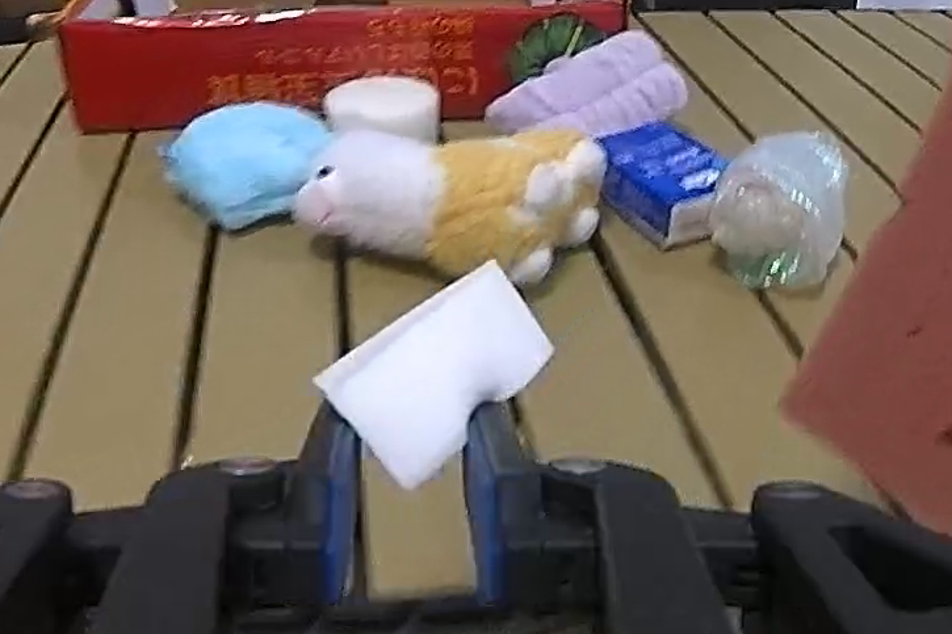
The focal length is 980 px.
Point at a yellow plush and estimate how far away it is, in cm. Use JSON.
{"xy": [456, 208], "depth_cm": 40.0}
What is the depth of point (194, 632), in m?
0.068
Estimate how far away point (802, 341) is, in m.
0.379
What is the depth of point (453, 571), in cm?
28.2
